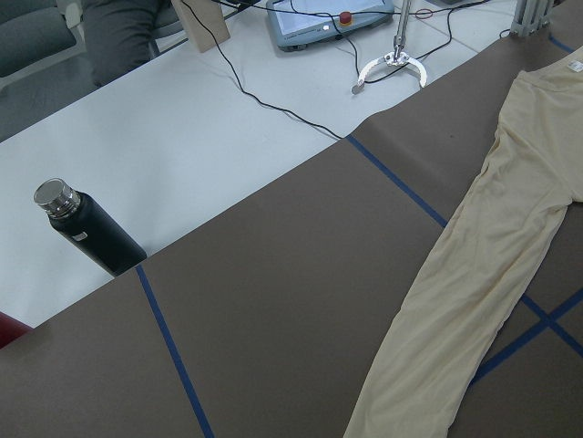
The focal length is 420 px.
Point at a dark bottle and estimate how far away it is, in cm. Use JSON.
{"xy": [76, 214], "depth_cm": 63.0}
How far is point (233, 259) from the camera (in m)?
0.629
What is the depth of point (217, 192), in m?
0.851
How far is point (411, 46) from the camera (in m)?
0.976
